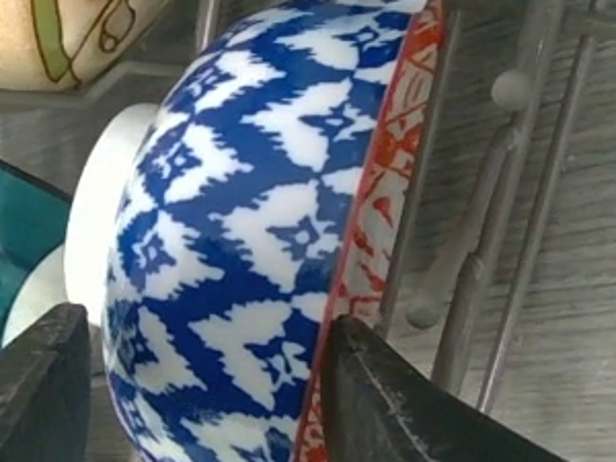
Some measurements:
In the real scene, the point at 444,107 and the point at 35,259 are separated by eleven centimetres, point to point.
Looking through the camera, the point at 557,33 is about twenty-one centimetres away.
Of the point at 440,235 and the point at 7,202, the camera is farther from the point at 440,235.
